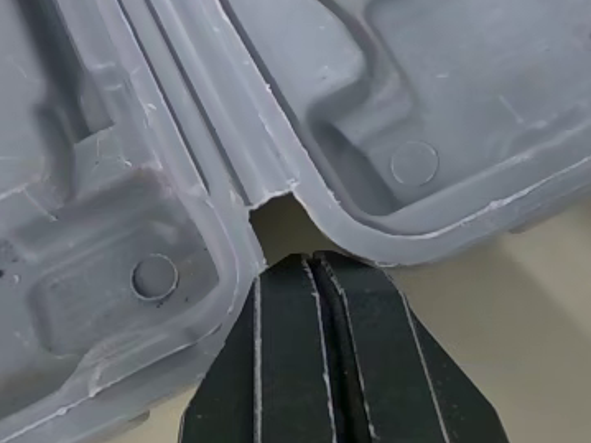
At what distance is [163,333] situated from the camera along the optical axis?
95mm

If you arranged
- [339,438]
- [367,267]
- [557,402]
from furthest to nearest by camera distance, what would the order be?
[557,402], [367,267], [339,438]

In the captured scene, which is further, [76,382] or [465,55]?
[465,55]

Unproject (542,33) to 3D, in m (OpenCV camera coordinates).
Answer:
(0.043, -0.033, 0.116)

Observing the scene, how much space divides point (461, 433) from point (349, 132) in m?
0.06

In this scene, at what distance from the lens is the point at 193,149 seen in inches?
3.96

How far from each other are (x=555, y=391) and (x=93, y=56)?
0.322 ft

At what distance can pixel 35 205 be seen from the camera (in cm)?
10.6

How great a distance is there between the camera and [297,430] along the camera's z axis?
0.06m

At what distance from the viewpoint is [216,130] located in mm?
101

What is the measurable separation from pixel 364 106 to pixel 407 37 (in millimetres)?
18

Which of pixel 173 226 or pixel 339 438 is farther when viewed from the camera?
pixel 173 226

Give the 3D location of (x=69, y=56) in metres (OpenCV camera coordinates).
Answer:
(-0.043, -0.031, 0.119)

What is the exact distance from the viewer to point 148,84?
10.5 cm

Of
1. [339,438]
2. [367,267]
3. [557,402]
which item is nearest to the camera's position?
[339,438]

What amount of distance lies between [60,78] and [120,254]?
0.115 ft

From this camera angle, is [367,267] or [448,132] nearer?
[367,267]

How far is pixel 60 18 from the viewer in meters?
0.12

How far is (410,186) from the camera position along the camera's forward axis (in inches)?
4.17

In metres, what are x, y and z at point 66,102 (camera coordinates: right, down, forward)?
(-0.042, -0.022, 0.115)

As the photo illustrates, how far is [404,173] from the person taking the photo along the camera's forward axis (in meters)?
0.11
